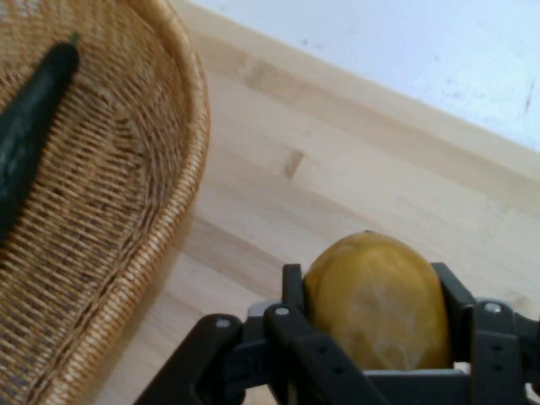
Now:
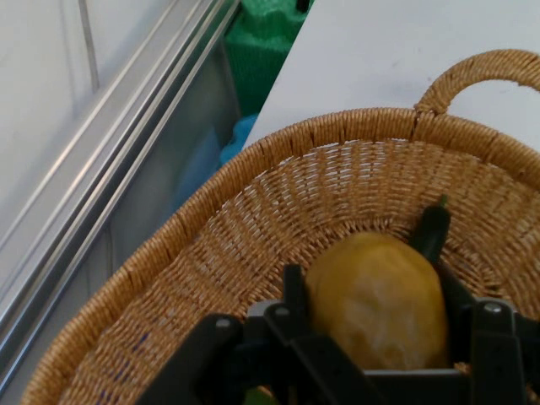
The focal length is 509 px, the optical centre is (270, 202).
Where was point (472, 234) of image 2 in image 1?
[106, 71]
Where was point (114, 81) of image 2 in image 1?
out of view
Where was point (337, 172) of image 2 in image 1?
out of view
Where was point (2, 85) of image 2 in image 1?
out of view
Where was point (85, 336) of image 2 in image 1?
out of view
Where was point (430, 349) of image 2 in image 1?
moved
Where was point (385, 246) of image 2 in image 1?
moved
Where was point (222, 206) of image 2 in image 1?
out of view
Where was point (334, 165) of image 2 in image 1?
out of view
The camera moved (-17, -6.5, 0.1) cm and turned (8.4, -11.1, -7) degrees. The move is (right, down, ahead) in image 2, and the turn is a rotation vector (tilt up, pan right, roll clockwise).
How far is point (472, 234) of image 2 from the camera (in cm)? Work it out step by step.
In image 1: (106, 71)
Lens distortion: small
Without the rotation = (106, 71) rotated by (-8.4, 11.1, 7) degrees = (224, 140)
Disparity in x = 224 - 472 = -248 px
Pixels from centre = 224 - 270 = -46 px
Depth = (focal length * move right - pixels from centre * move ahead) / disparity = (509 * (-17) - (-46) * 0.1) / (-248) = (-8653 - (-4.6)) / (-248) = -8648.4 / (-248) = 34.9 cm
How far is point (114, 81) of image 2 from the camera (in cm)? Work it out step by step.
In image 1: out of view, so can't triangulate
Depth by eye ~ 57.3 cm
